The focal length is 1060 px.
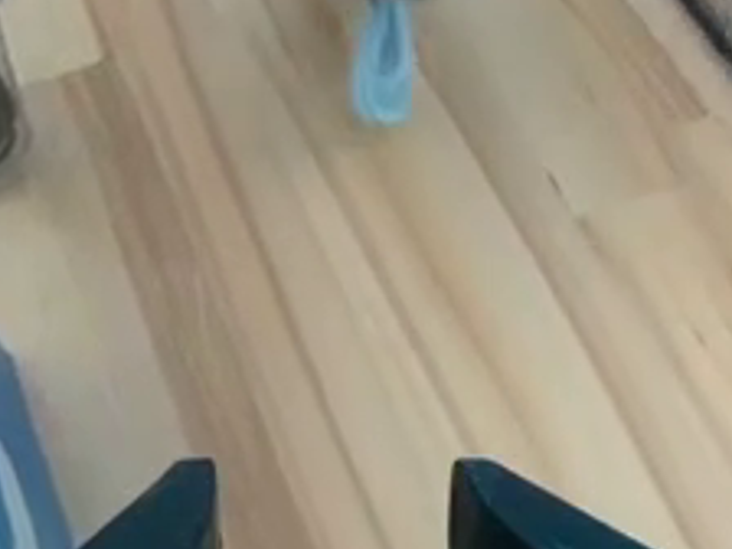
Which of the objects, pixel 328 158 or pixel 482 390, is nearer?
pixel 482 390

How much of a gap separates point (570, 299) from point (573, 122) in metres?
0.08

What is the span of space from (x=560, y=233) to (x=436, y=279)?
50 mm

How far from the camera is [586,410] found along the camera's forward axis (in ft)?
1.24

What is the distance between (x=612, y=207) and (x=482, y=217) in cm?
4.9

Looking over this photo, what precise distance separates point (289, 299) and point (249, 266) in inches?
0.78

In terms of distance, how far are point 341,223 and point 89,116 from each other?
113 millimetres

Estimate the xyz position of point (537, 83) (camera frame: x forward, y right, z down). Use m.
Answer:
(0.437, 0.067, -0.076)

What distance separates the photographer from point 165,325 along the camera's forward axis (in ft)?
1.26

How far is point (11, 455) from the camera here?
293 mm

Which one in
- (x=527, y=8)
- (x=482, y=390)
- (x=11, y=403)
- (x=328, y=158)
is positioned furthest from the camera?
(x=527, y=8)

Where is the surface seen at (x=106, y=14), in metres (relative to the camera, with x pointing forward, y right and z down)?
(0.446, -0.111, -0.110)

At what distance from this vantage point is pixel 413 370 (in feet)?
1.25

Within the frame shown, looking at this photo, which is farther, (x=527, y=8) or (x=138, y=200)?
(x=527, y=8)

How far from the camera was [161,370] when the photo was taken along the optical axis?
1.238 ft

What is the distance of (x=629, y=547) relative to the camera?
3.38 inches

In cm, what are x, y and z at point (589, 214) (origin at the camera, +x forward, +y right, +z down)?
(41.2, 8.2, -2.2)

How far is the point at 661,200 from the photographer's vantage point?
416mm

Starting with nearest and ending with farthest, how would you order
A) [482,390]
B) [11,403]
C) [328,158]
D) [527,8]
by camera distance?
[11,403] < [482,390] < [328,158] < [527,8]

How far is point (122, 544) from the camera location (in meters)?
0.08

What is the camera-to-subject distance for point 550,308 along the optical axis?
15.52 inches

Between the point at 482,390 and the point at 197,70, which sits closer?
the point at 482,390

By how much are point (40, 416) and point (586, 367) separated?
194mm
